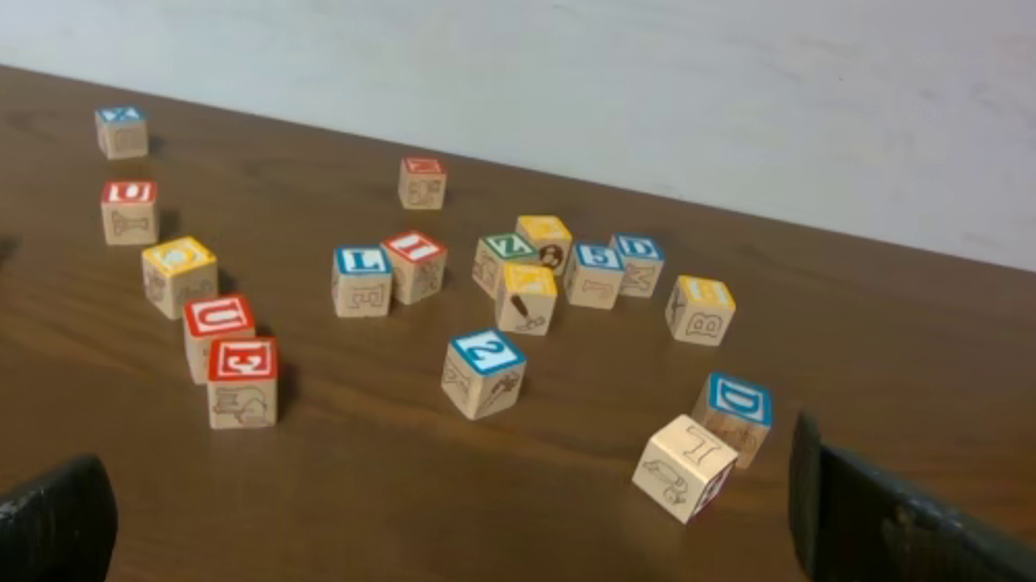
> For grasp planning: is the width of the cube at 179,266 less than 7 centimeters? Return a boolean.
true
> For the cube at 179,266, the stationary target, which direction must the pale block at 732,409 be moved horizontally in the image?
left
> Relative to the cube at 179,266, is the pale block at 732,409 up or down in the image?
down
